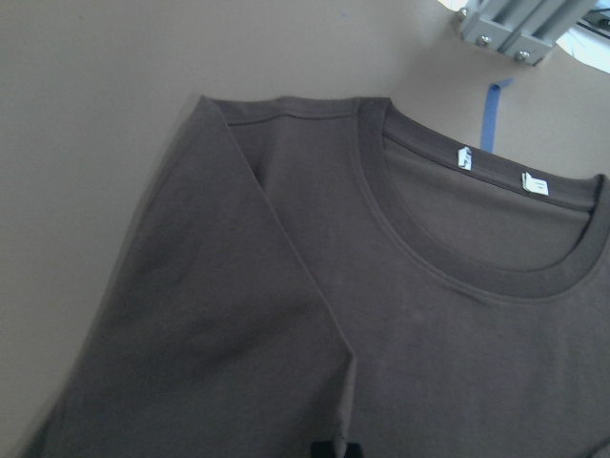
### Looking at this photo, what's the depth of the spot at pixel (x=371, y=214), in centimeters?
27.3 centimeters

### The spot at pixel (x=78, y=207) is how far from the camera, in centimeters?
23.5 centimeters

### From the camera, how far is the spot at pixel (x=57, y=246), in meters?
0.226 meters

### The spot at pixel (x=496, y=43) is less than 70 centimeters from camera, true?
Yes

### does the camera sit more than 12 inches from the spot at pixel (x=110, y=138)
No

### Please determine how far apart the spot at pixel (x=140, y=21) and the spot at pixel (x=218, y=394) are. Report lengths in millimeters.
230 millimeters

